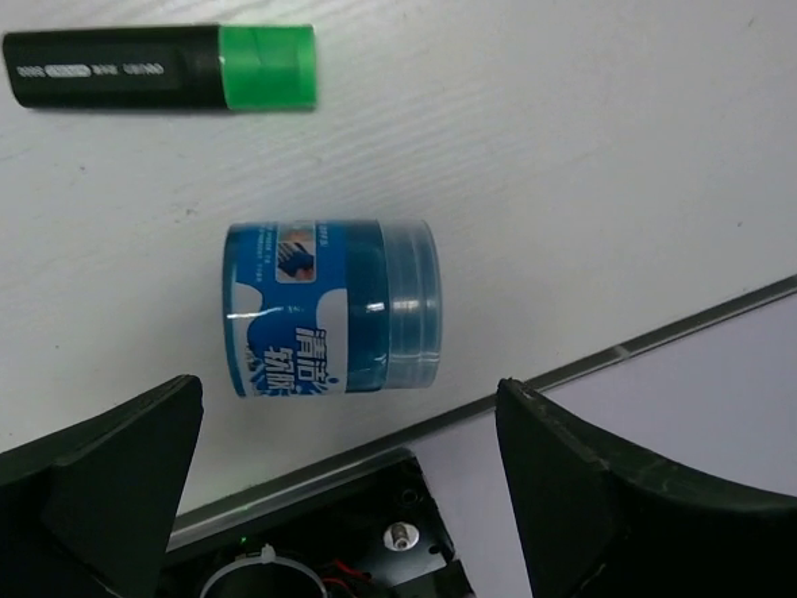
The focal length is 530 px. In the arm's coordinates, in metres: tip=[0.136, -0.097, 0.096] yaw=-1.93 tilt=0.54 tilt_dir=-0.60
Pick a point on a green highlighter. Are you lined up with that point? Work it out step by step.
Green highlighter: at (245, 68)
Where the gripper would land: (338, 352)
Error right in the image ≈ -0.027 m
Error up in the image ≈ 0.088 m
Image right, in the arm's axes = (cos(yaw), sin(yaw)) = (cos(-1.93), sin(-1.93)) = (-0.352, -0.936)
Image up, in the arm's axes = (-sin(yaw), cos(yaw)) = (0.936, -0.352)
Move = error right · image right + error up · image up = -0.027 · (-0.352, -0.936) + 0.088 · (0.936, -0.352) = (0.092, -0.006) m
New position = tip + move = (0.136, -0.097) + (0.092, -0.006) = (0.228, -0.103) m
Distance to move = √(0.092² + (-0.006)²) = 0.092 m
Lined up (within 0.02 m)? 0.092 ≥ 0.02, so no
